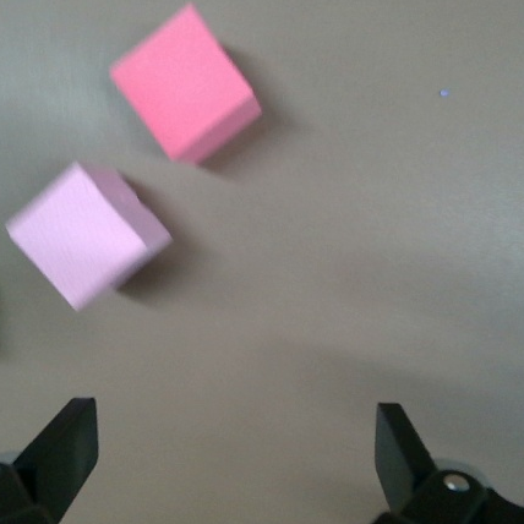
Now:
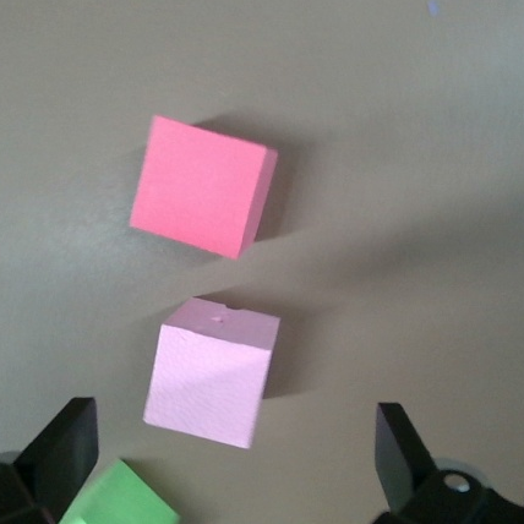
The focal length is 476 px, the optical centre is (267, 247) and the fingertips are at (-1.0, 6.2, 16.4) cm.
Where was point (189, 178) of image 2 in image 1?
[180, 70]
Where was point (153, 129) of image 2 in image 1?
[182, 12]
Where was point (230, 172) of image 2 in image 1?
[214, 91]
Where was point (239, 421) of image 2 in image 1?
[83, 283]
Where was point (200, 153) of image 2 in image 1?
[201, 58]
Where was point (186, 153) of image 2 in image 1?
[191, 50]
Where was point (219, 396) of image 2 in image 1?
[82, 252]
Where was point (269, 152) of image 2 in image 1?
[254, 101]
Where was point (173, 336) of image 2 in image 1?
[79, 180]
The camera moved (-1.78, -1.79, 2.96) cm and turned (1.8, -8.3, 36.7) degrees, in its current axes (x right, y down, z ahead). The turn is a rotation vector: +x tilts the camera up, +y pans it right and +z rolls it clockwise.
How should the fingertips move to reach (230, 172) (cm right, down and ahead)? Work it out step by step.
In image 1: (214, 91)
Lens distortion: small
Corrected for the turn = (214, 91) rotated by (-1.8, 8.3, -36.7) degrees = (203, 149)
Parallax in x = 203 − 230 = -27 px
Pixels from centre = 203 − 267 = -64 px
Depth = (focal length × move right − pixels from centre × move ahead) / parallax = (476 × (-1.78) − (-64) × 2.96) / (-27) = (-847.28 − (-189.44)) / (-27) = -657.84 / (-27) = 24.4 cm
Right of the camera = (x − centre x) × depth / focal length = (230 − 267) × 24.4 / 476 = -1.9 cm
Down from the camera = (y − centre y) × depth / focal length = (172 − 247) × 24.4 / 476 = -3.8 cm
Offset = (right, down, depth) − fingertips = (-1.9, -3.8, 24.4) − (-1.0, 6.2, 16.4) = (-0.9, -10.0, 8.0) cm
Between the fingers? no
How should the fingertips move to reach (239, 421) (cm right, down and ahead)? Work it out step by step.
In image 1: (83, 283)
Lens distortion: small
Corrected for the turn = (83, 283) rotated by (-1.8, 8.3, -36.7) degrees = (213, 374)
Parallax in y = 374 − 421 = -47 px
Pixels from centre = 374 − 247 = 127 px
Depth = (focal length × move down − pixels from centre × move ahead) / parallax = (476 × (-1.79) − 127 × 2.96) / (-47) = (-852.04 − 375.92) / (-47) = -1227.96 / (-47) = 26.1 cm
Right of the camera = (x − centre x) × depth / focal length = (239 − 267) × 26.1 / 476 = -1.5 cm
Down from the camera = (y − centre y) × depth / focal length = (421 − 247) × 26.1 / 476 = 9.5 cm
Offset = (right, down, depth) − fingertips = (-1.5, 9.5, 26.1) − (-1.0, 6.2, 16.4) = (-0.5, 3.3, 9.7) cm
Between the fingers? no
